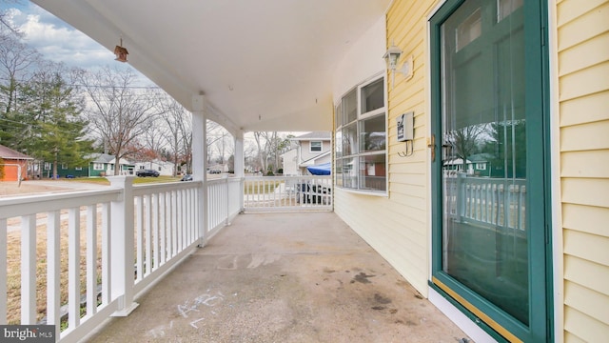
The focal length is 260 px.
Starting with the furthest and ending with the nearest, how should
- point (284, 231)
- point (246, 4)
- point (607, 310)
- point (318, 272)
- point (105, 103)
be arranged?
1. point (284, 231)
2. point (318, 272)
3. point (246, 4)
4. point (105, 103)
5. point (607, 310)

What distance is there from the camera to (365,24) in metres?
3.24

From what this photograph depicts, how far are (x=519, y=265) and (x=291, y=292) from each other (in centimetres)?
174

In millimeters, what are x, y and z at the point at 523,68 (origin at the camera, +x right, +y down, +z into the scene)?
(1142, -538, 1347)

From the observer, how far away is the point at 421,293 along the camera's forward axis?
7.66 ft

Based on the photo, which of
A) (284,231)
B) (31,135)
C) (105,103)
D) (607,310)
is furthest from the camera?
(284,231)

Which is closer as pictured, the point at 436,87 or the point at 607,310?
the point at 607,310

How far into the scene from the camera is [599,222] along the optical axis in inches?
40.8

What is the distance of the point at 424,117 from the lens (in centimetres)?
227

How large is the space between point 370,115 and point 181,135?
2.51 meters

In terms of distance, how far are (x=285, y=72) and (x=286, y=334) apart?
343 cm

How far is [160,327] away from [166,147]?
171 cm

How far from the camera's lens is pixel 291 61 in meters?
3.62

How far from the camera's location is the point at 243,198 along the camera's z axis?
7223 millimetres

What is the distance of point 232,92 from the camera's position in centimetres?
433

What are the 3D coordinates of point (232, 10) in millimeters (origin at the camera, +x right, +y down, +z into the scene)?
(-648, -1454, 2332)

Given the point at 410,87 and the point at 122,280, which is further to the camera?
the point at 410,87

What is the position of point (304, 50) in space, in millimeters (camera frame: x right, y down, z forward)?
(6, -1585, 3379)

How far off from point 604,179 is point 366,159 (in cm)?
263

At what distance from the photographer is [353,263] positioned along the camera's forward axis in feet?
10.3

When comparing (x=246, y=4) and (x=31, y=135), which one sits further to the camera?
(x=246, y=4)

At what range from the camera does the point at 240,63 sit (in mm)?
3371

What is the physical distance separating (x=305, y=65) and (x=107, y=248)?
3321 mm
